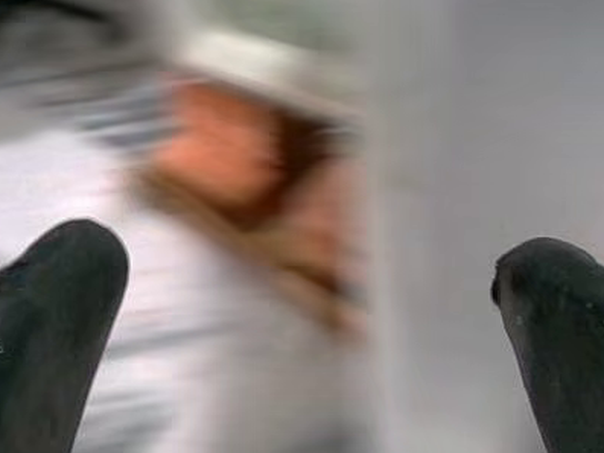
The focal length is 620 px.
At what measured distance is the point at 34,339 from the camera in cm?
6.7

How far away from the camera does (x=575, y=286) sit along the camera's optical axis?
8.1 centimetres

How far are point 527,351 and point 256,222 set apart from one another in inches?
34.54

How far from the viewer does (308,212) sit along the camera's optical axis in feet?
2.616

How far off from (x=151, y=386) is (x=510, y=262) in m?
0.807

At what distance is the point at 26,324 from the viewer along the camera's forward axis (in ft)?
0.221

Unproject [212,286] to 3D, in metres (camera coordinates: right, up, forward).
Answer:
(-0.135, -0.090, 0.915)

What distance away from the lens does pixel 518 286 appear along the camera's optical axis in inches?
3.79

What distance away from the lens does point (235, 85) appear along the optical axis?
2.826 feet

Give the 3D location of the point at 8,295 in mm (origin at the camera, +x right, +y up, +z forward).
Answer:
(-35, -8, 71)

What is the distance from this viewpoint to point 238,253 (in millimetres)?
945

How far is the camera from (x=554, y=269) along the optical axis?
3.45 inches

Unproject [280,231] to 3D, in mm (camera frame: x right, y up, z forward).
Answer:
(-35, -8, 961)

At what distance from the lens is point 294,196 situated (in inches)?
39.00
